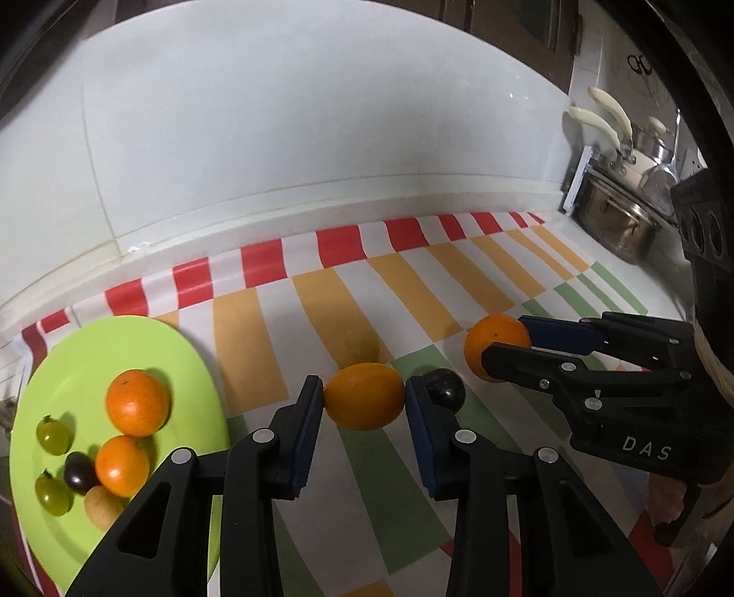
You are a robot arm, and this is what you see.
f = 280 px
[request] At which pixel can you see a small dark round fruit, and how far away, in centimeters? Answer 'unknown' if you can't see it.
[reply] 445,388, 14.5 centimetres
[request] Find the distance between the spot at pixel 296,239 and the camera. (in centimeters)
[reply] roughly 24.2 centimetres
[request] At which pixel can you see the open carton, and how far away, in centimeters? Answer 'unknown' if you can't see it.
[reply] unknown
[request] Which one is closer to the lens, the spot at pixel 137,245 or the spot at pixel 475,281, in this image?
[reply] the spot at pixel 137,245
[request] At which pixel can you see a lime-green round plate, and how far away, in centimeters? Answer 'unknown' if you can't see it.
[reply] 138,340, 14.9 centimetres
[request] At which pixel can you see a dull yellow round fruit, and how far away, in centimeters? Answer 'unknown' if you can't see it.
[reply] 361,349, 18.7 centimetres
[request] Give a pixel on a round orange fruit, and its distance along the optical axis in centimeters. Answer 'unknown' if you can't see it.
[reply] 365,396, 11.5 centimetres
